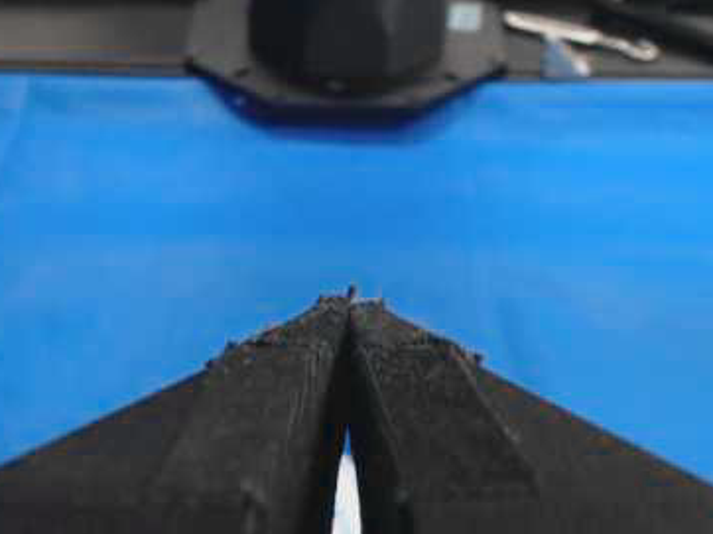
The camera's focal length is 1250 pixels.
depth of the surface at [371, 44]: 0.746 m.
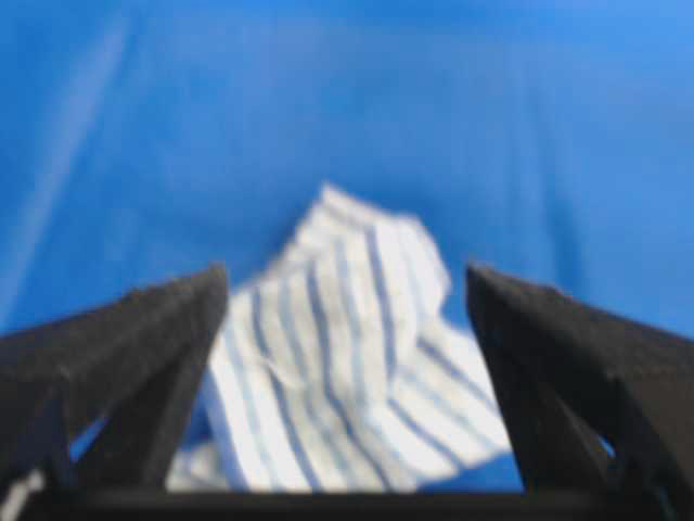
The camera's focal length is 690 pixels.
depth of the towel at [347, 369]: 0.285 m.
